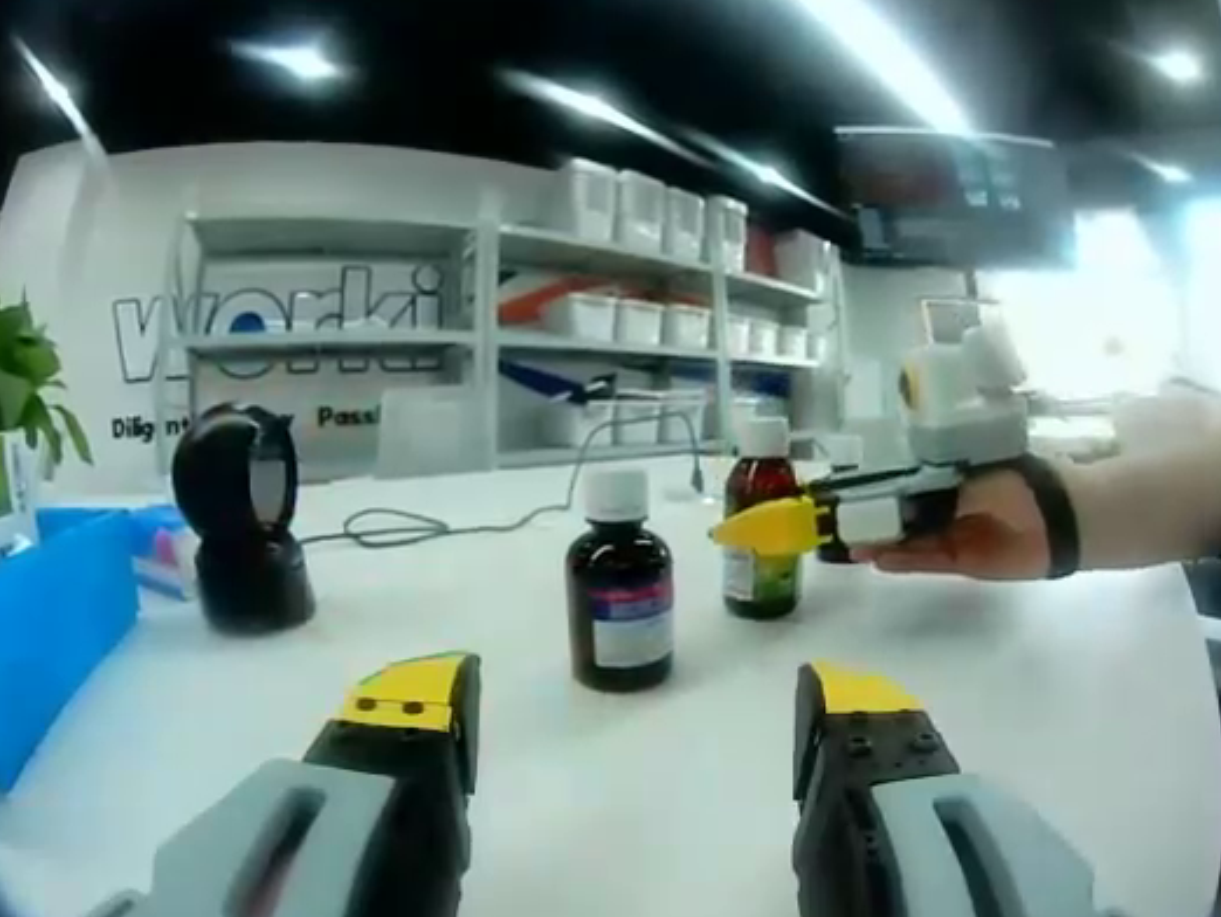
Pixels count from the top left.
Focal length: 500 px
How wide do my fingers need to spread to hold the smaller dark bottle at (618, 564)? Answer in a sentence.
Width-wise, the smaller dark bottle at (618, 564) comes in at 4.8 cm.
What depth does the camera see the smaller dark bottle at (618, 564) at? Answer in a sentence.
The depth of the smaller dark bottle at (618, 564) is 21.6 cm.
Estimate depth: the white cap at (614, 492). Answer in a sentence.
From the viewpoint of this photo, the white cap at (614, 492) is 22.5 cm away.
